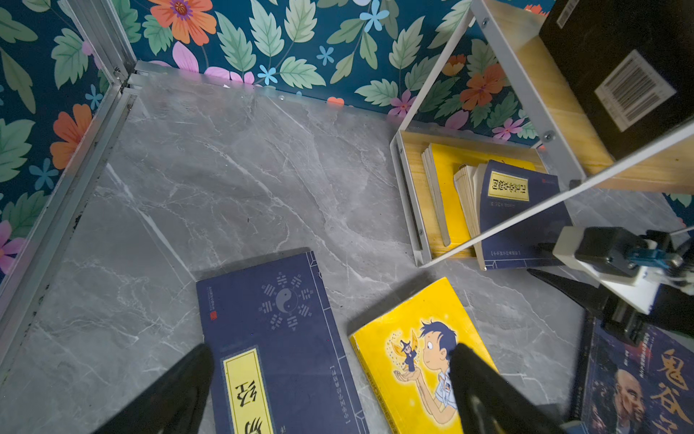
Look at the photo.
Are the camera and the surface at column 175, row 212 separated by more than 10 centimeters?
yes
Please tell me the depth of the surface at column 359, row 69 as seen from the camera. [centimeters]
The depth is 40.7 centimeters.
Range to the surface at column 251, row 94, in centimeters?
About 39.4 centimeters from the camera.
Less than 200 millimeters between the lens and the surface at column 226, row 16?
no
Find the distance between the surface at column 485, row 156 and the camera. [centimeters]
I'd estimate 38.5 centimeters.
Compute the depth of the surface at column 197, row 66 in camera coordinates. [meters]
It's about 0.397 meters away.
